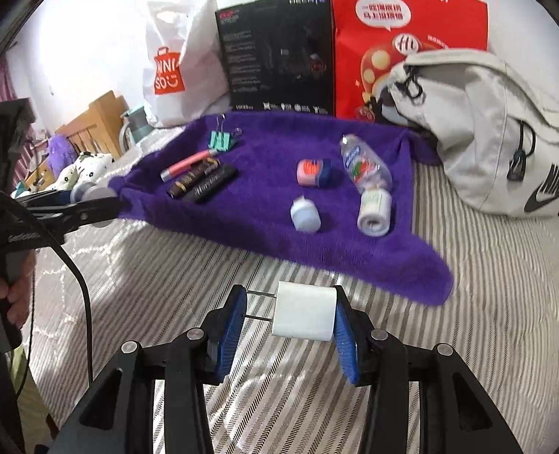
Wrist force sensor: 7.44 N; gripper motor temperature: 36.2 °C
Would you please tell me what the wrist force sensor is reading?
It reads 7.44 N.
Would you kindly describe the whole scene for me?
A purple, open container holding several small items rests on a striped cloth, with bags and a black panel with writing behind it. In the foreground, black gripper fingers are around a small white object with two metal prongs. Another black robotic device reaches in from the left.
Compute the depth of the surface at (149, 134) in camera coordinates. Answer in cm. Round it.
46 centimetres
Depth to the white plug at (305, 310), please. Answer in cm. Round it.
9 centimetres
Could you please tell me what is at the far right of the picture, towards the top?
It is a light-coloured fabric bag with dark cord details.
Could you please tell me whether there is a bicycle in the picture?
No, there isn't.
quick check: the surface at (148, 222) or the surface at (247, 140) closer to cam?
the surface at (148, 222)
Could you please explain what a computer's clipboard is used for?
It temporarily holds copied or cut content so that it can be pasted elsewhere.
